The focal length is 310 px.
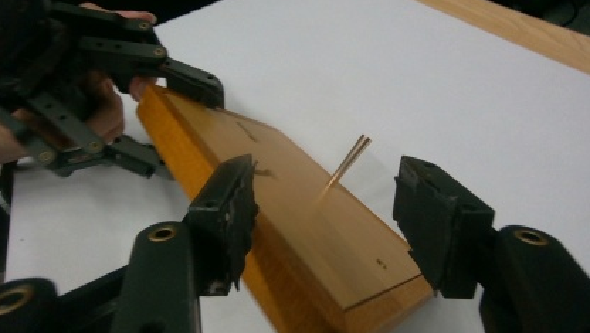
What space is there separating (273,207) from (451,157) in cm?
17.5

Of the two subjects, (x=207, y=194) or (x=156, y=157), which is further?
(x=156, y=157)

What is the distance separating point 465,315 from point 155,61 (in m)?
0.24

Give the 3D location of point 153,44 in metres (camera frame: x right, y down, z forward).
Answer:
(-0.091, -0.079, 0.198)

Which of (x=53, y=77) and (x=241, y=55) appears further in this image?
(x=241, y=55)

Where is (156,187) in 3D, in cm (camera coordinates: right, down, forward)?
(-12.0, 1.8, 26.5)

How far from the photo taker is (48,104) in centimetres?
16.6

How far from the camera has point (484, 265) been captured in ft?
0.22

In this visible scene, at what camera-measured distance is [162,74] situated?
0.625ft

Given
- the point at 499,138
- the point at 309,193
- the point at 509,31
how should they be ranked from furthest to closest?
the point at 509,31 → the point at 499,138 → the point at 309,193

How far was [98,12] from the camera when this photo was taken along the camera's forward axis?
189 millimetres

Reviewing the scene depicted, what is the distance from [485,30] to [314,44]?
0.20m

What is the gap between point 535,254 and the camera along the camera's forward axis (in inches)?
2.34

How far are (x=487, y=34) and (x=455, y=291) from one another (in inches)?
13.57

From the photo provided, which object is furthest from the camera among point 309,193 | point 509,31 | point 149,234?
point 509,31

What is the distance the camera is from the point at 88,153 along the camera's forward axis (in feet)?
0.52

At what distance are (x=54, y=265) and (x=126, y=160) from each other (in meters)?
0.14

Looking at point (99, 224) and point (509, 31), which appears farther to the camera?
point (509, 31)

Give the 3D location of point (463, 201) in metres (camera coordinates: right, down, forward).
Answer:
(0.040, 0.008, 0.072)

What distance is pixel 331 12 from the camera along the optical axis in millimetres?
407

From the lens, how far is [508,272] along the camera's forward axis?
2.29 inches

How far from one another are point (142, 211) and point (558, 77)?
376mm

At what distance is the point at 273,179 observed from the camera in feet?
0.53
